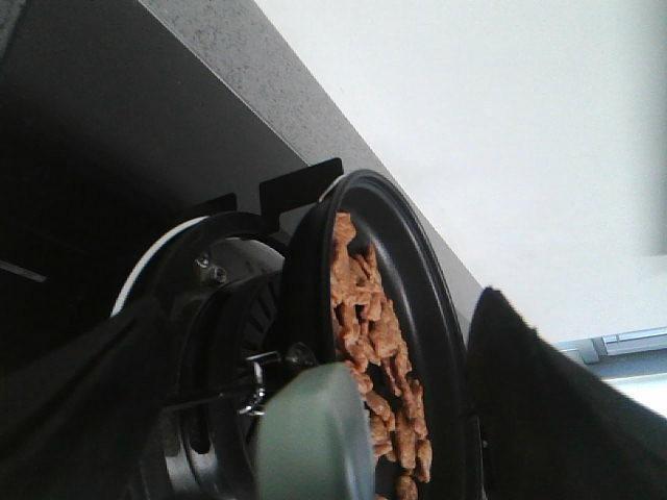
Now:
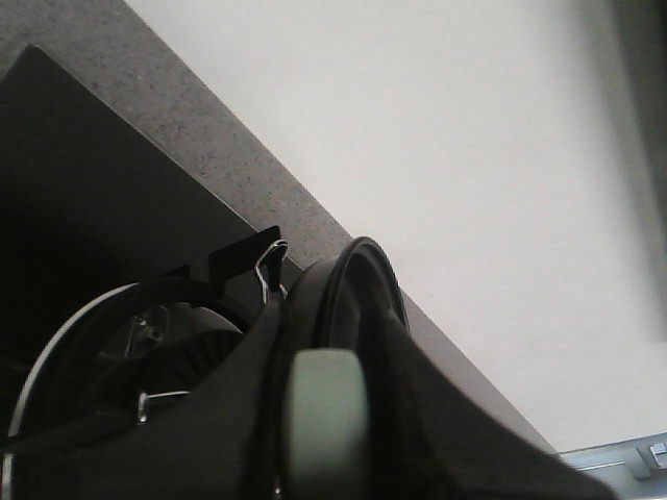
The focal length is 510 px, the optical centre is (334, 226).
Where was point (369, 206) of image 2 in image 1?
[396, 120]
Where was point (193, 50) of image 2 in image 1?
out of view
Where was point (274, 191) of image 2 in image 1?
[305, 104]
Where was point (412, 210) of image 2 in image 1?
[440, 126]
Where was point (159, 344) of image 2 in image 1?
[224, 285]
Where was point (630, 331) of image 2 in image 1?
[624, 246]
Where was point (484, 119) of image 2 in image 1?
[537, 32]
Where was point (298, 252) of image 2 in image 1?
hidden
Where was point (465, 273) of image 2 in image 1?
[480, 189]
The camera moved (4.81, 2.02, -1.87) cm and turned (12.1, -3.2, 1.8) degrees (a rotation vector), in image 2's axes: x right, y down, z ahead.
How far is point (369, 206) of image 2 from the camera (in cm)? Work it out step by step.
Match in image 1: (396, 120)
Lens distortion: small
Corrected for the turn = (396, 120) rotated by (-12.1, 3.2, -1.8) degrees = (422, 226)
Shift in x = 422 − 369 = 53 px
Pixels from centre = 422 − 334 = 88 px
Depth = (focal length × move right − pixels from centre × move ahead) / shift = (510 × 4.81 − 88 × (-1.87)) / 53 = (2453.1 − (-164.56)) / 53 = 2617.66 / 53 = 49.4 cm
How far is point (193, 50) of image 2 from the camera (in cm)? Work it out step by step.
Match in image 1: out of view, so can't triangulate
Depth ≈ 37.2 cm
